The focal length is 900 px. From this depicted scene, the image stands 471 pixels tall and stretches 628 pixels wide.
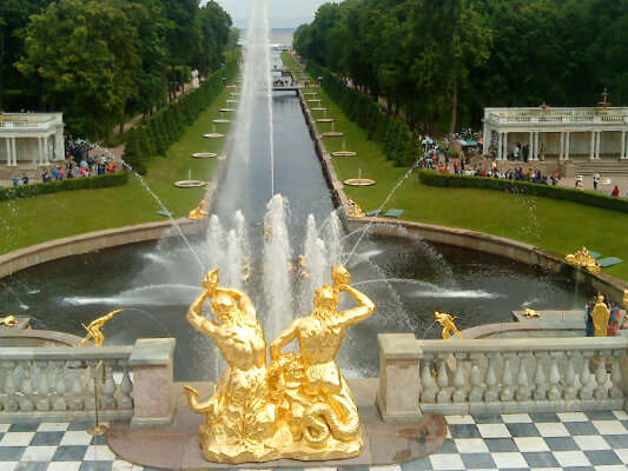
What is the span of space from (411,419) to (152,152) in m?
58.4

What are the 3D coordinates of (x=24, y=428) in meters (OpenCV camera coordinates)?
(-5.16, 3.43, 15.86)

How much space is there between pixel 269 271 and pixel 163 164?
33.7 metres

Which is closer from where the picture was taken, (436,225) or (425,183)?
(436,225)

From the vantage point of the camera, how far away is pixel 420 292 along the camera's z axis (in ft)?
121

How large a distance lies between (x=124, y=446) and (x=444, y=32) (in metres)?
68.4

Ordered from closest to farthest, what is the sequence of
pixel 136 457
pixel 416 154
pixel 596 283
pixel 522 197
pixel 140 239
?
1. pixel 136 457
2. pixel 596 283
3. pixel 140 239
4. pixel 522 197
5. pixel 416 154

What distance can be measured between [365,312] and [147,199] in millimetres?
42941

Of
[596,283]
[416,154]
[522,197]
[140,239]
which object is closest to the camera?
[596,283]

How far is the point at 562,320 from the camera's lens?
30644mm

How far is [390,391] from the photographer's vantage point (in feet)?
51.6

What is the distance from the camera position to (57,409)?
16.1 m

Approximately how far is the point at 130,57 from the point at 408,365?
64168 mm

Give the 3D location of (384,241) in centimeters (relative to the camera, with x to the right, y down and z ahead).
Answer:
(369, 34, 4685)

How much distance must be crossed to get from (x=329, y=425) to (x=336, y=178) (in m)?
50.0

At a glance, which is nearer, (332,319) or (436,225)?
(332,319)

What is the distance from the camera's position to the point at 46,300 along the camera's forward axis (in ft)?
118

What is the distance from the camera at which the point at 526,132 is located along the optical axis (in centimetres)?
7373

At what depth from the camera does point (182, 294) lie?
119ft

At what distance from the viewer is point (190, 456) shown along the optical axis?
14656mm

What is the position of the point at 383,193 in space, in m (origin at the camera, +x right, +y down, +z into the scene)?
(4.54, -2.73, 58.58)

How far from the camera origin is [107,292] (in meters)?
37.1
